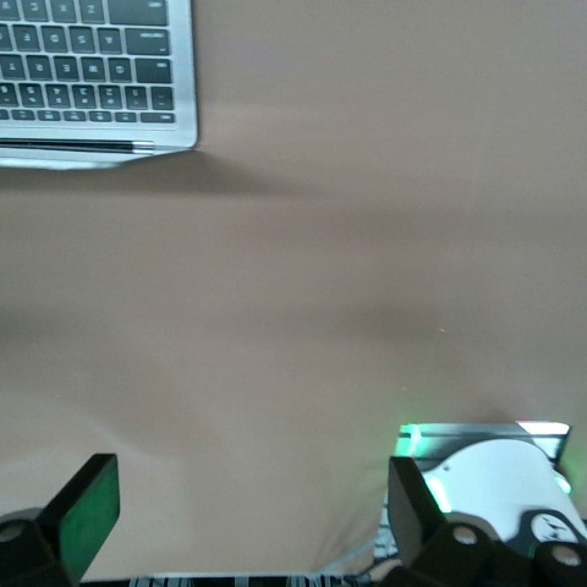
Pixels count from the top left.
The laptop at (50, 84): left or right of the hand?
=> left
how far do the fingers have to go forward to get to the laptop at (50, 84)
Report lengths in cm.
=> 20.2 centimetres
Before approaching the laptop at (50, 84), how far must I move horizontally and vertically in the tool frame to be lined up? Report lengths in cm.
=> left: 16.1 centimetres and up: 19.1 centimetres
